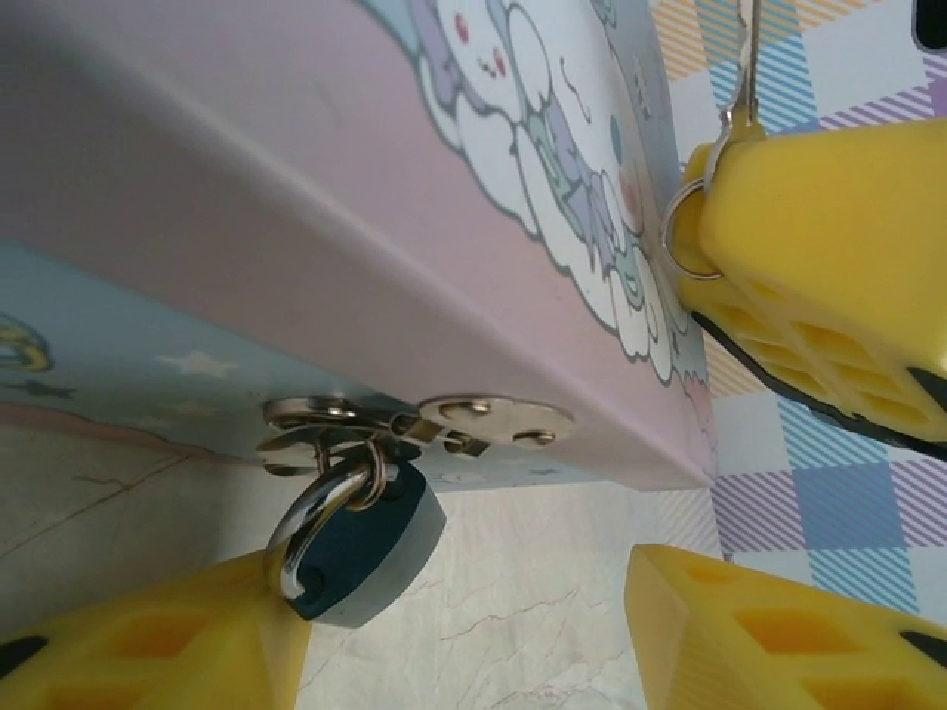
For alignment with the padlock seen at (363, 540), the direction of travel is left.
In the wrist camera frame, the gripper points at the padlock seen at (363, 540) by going up.
